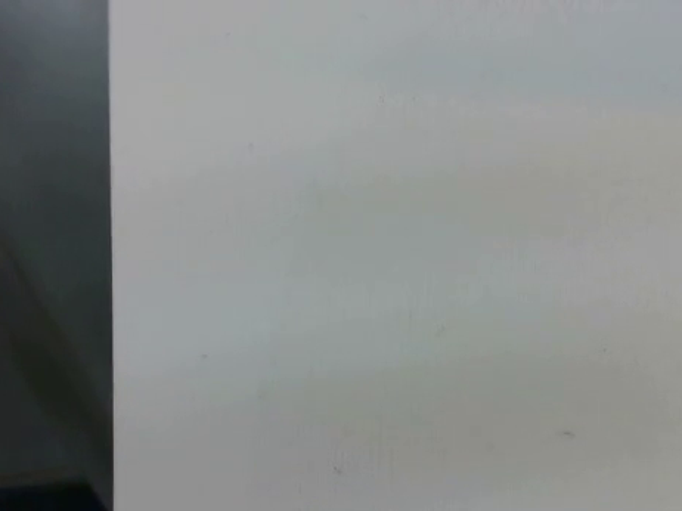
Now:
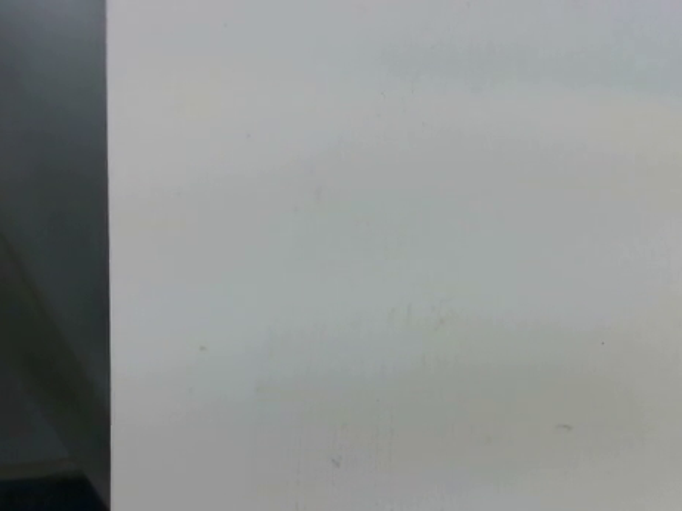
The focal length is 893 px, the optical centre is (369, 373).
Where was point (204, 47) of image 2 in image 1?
[206, 54]
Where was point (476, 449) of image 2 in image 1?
[478, 456]
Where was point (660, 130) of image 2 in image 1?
[661, 136]
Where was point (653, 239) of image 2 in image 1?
[654, 246]
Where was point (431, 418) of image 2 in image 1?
[433, 424]
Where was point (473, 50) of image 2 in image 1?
[474, 57]
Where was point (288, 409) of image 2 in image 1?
[290, 416]
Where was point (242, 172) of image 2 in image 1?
[244, 178]
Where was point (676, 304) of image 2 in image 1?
[678, 311]
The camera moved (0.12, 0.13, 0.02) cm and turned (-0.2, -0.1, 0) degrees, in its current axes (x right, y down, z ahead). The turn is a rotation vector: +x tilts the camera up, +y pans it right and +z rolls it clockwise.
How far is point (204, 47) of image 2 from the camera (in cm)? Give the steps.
Same point in image 1: (206, 54)
Lens distortion: small
With the camera's turn undone = (206, 54) rotated by (0.2, 0.1, 0) degrees = (207, 51)
Parallax in y = 51 - 47 = 4 px, too small to triangulate
Estimated depth ≈ 42.5 cm
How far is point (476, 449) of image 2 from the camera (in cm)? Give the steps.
Same point in image 1: (478, 456)
Lens distortion: small
With the camera's turn undone = (478, 456) rotated by (0.2, 0.1, 0) degrees = (480, 453)
Parallax in x = 480 - 476 = 4 px, too small to triangulate
Estimated depth ≈ 33.2 cm
